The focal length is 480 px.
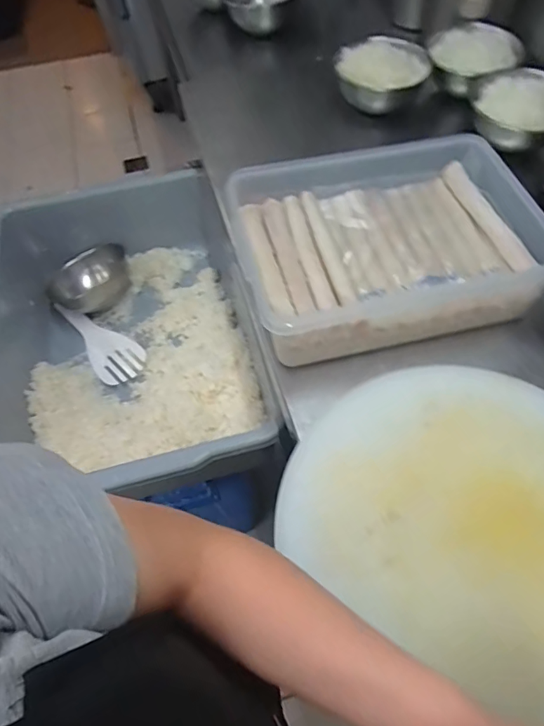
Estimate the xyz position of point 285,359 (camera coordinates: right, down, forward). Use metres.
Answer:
(0.017, -0.003, 0.558)

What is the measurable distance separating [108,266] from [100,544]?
80.8cm

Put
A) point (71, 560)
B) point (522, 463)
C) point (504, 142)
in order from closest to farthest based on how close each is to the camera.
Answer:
point (71, 560)
point (522, 463)
point (504, 142)

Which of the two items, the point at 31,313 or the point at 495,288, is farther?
the point at 31,313

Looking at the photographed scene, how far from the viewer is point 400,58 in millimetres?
862

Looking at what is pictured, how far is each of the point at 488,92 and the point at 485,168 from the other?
0.732 feet

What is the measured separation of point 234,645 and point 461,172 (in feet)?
2.131

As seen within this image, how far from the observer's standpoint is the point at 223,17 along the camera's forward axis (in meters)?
1.227

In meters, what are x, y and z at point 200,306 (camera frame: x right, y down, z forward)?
(-0.141, -0.110, 0.963)

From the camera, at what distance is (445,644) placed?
1.199 feet

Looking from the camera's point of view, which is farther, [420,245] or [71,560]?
[420,245]

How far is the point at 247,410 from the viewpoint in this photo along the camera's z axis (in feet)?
2.546

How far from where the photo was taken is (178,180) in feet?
3.043

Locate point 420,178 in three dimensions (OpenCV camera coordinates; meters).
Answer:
(0.213, -0.262, 0.685)

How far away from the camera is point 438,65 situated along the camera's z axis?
2.745 feet

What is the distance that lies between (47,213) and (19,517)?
32.65 inches

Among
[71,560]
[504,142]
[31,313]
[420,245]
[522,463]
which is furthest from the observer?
[31,313]

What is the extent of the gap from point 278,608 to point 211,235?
911 millimetres

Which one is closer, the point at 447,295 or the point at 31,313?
the point at 447,295

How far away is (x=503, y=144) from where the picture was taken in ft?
2.566

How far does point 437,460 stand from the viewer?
0.477 metres

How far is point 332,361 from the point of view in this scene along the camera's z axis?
57.3 centimetres

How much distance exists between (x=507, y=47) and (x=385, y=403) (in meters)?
0.739
